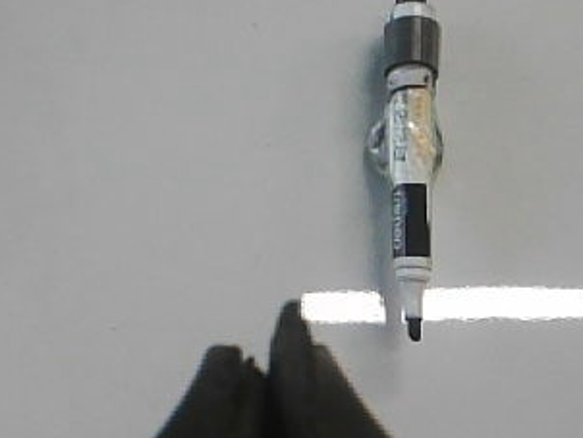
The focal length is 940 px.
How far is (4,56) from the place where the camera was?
386mm

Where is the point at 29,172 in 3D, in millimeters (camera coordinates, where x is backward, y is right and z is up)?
(-379, -105, 19)

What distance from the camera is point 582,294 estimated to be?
383 millimetres

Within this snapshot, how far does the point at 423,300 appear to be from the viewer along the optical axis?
0.379m

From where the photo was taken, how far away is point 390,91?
0.374 meters

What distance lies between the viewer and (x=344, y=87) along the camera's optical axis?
0.392m

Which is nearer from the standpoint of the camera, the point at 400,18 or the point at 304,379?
the point at 304,379

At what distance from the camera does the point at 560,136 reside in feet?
1.289

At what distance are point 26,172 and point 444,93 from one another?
6.87 inches

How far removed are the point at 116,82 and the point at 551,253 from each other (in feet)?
0.623

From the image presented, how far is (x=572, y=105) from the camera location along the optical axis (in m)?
0.395

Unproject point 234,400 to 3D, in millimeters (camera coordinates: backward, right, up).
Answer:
(-109, -7, -21)

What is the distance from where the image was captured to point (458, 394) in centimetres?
37.4

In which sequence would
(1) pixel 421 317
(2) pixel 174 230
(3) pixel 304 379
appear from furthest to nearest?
(2) pixel 174 230 > (1) pixel 421 317 > (3) pixel 304 379

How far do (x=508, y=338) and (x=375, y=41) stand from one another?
0.133 m

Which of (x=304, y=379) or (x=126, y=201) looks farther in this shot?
(x=126, y=201)

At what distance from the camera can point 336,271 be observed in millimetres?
380

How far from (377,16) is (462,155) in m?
0.069

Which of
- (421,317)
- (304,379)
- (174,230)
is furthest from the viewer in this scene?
(174,230)

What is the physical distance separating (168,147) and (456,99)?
0.396 ft

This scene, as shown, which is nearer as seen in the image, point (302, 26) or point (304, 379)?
point (304, 379)

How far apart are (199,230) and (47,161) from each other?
0.223 ft

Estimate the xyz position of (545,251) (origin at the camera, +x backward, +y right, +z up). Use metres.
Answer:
(-0.385, 0.102, -0.013)
